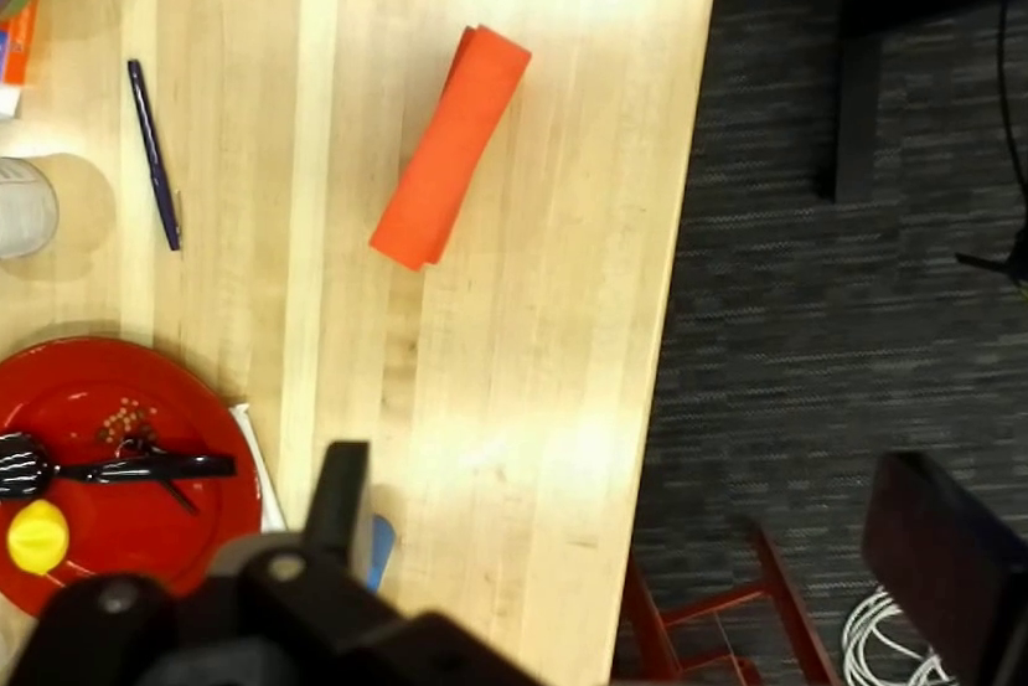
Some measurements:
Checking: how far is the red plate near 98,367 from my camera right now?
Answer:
Looks like 71.1 cm.
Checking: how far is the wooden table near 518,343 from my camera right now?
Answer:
Looks like 69.9 cm.
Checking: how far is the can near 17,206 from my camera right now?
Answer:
Looks like 65.0 cm.
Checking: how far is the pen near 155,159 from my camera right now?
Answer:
Looks like 67.9 cm.
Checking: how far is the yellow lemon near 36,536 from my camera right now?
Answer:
Looks like 71.8 cm.
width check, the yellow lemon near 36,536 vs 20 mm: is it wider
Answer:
yes
